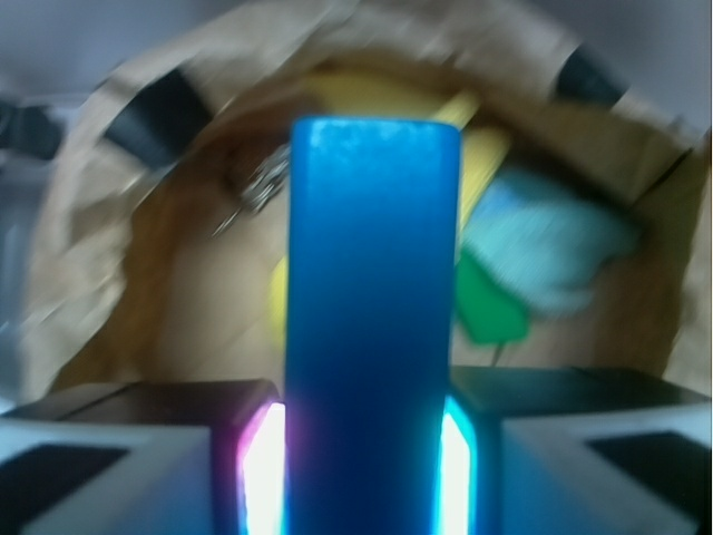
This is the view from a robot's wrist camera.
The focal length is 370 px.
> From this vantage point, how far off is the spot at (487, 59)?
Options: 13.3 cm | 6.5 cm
13.3 cm
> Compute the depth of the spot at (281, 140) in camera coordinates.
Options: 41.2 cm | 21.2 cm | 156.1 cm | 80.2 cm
21.2 cm
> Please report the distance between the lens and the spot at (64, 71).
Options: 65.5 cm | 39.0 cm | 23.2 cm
23.2 cm
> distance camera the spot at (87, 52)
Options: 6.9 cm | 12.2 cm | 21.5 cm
21.5 cm
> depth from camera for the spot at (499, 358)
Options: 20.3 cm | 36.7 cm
20.3 cm
